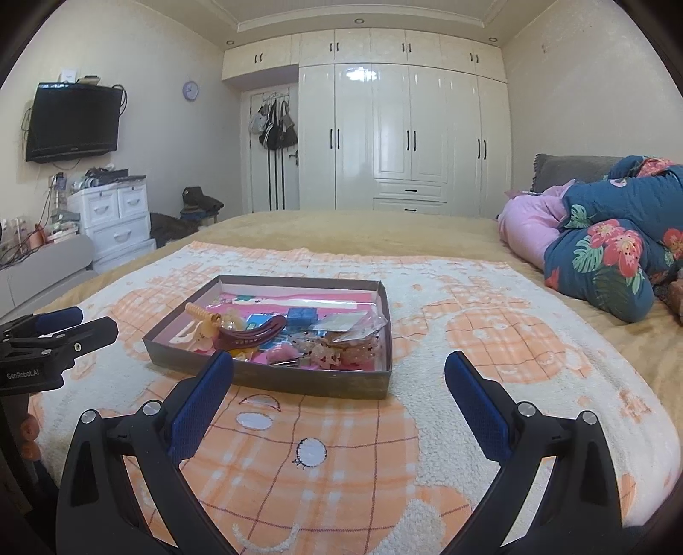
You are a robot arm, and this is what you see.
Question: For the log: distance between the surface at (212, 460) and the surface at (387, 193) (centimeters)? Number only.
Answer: 275.7

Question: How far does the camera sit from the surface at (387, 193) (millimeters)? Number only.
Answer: 2625

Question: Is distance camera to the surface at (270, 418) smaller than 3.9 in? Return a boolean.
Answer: false

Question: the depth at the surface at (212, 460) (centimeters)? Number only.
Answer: 16.0

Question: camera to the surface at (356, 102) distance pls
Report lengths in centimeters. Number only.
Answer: 230.5

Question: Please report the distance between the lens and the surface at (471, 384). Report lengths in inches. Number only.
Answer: 3.2

